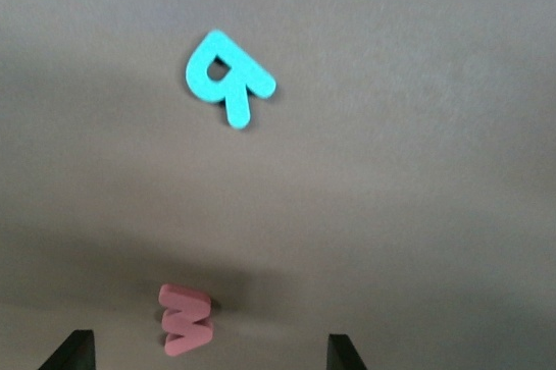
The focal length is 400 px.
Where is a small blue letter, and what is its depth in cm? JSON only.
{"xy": [246, 75], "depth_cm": 15.7}
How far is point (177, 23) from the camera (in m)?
0.16
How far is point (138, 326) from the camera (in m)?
0.20
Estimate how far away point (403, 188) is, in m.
0.18
